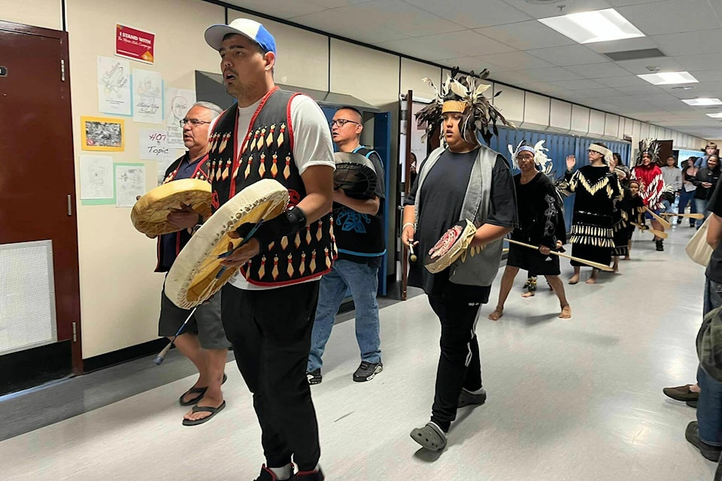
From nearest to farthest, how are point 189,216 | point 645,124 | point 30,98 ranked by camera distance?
point 189,216
point 30,98
point 645,124

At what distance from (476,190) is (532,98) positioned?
6874mm

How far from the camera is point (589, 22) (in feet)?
15.3

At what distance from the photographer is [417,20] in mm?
4289

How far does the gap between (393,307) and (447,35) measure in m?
2.57

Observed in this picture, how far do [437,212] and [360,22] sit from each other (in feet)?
8.83

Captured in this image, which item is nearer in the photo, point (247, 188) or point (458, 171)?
point (247, 188)

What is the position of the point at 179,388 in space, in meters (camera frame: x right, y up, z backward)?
(-1.05, -0.86, -2.98)

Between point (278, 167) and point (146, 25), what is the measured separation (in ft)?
7.98

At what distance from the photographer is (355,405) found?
2.78 metres

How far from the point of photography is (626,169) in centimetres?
688

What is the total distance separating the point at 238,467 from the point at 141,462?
43cm

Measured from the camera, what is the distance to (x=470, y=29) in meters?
4.59

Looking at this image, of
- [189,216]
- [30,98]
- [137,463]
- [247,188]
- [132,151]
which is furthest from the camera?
[132,151]

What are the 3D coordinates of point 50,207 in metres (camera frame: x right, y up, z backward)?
(-1.81, 0.19, -3.01)

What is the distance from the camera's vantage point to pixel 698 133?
679 inches

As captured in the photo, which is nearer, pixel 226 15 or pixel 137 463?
pixel 137 463

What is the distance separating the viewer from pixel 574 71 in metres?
6.58

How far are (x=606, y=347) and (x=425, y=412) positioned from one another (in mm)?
1791

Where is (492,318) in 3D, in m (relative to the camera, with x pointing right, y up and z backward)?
(1.14, -0.67, -4.46)

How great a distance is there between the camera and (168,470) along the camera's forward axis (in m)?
2.16

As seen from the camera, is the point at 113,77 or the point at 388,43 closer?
the point at 113,77

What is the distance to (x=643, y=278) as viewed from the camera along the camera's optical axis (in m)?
6.21
